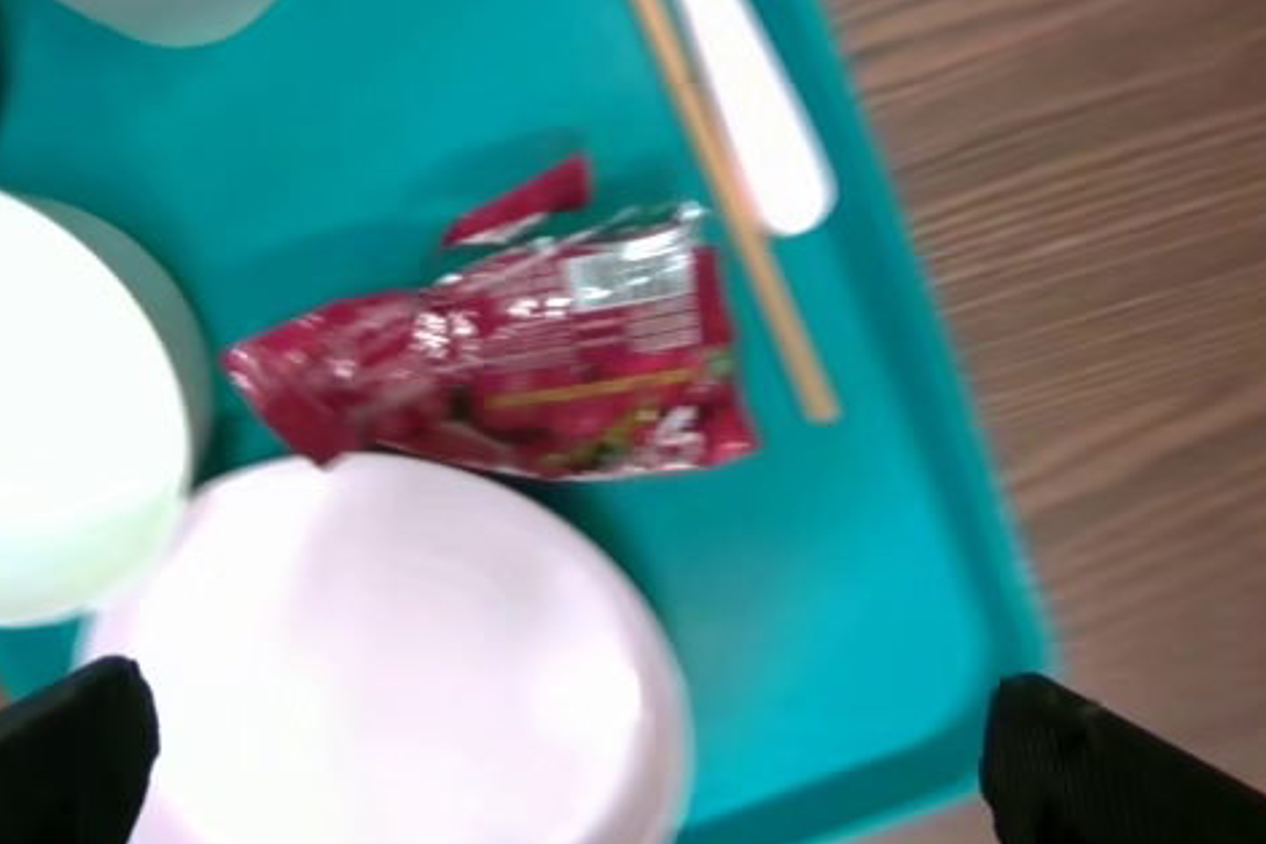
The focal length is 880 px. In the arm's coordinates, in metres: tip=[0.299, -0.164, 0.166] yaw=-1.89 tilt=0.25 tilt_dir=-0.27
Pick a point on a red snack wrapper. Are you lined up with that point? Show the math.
Red snack wrapper: pixel (544, 369)
Going straight down, the gripper lands at: (577, 410)
Gap right in the picture ≈ -0.009 m
Gap up in the picture ≈ 0.012 m
Picture right, in the arm's axes = (cos(yaw), sin(yaw)) = (cos(-1.89), sin(-1.89)) = (-0.314, -0.949)
Picture up, in the arm's axes = (-sin(yaw), cos(yaw)) = (0.949, -0.314)
Move = gap right × picture right + gap up × picture up = -0.009 × (-0.314, -0.949) + 0.012 × (0.949, -0.314) = (0.014, 0.005) m
New position = tip + move = (0.299, -0.164) + (0.014, 0.005) = (0.313, -0.159) m
Length of the move = √(0.014² + 0.005²) = 0.015 m
Lined up (within 0.02 m)? 0.015 < 0.02, so yes
